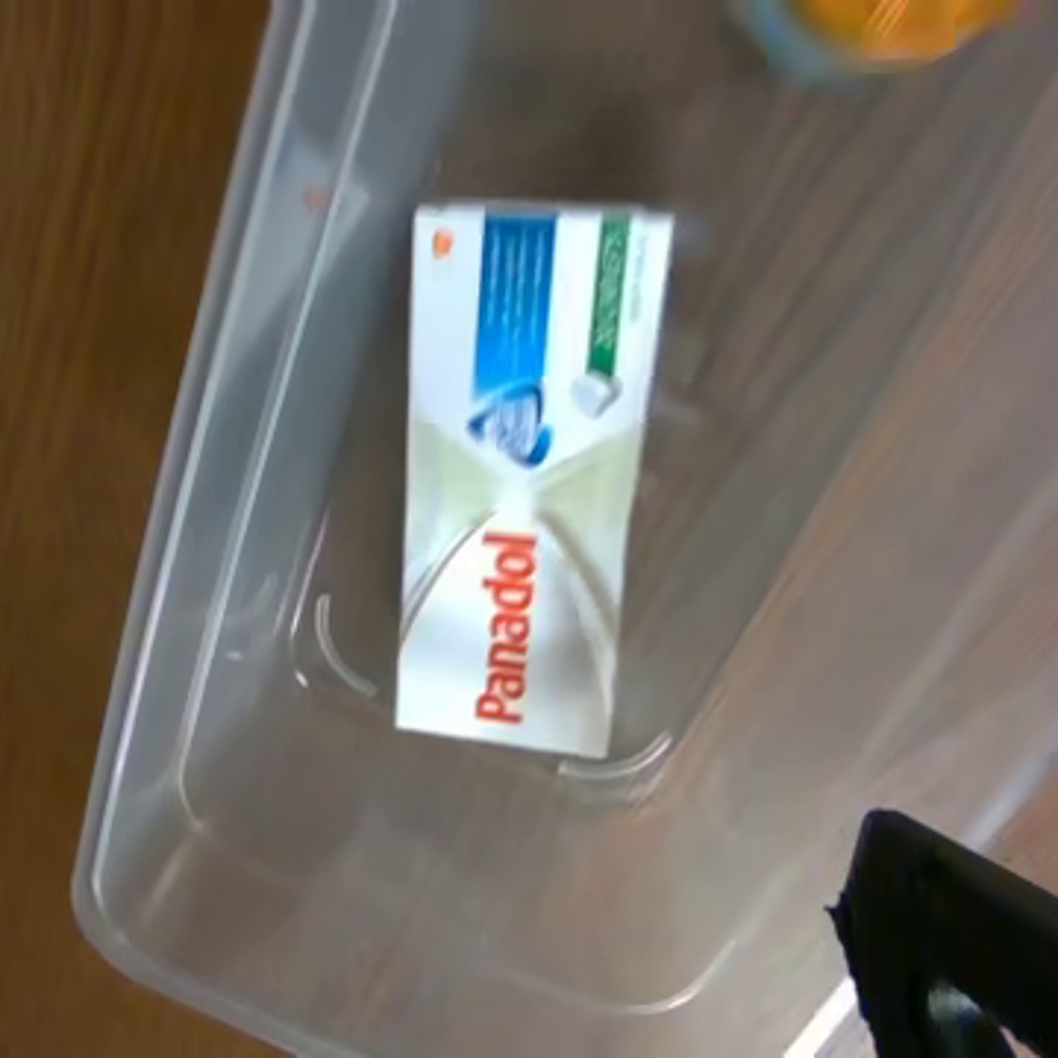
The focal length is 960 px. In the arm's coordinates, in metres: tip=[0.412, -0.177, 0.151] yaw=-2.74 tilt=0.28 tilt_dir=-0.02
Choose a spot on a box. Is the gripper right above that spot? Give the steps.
Box: at (524, 474)
Where the gripper would land: (536, 499)
Error right in the picture ≈ -0.003 m
Error up in the picture ≈ 0.006 m
Picture right, in the arm's axes = (cos(yaw), sin(yaw)) = (cos(-2.74), sin(-2.74)) = (-0.920, -0.391)
Picture up, in the arm's axes = (-sin(yaw), cos(yaw)) = (0.391, -0.920)
Move = error right * picture right + error up * picture up = -0.003 * (-0.920, -0.391) + 0.006 * (0.391, -0.920) = (0.005, -0.004) m
New position = tip + move = (0.412, -0.177) + (0.005, -0.004) = (0.417, -0.181) m
Distance to move = sqrt(0.005^2 + (-0.004)^2) = 0.006 m
Lined up (within 0.02 m)? 0.006 < 0.02, so yes
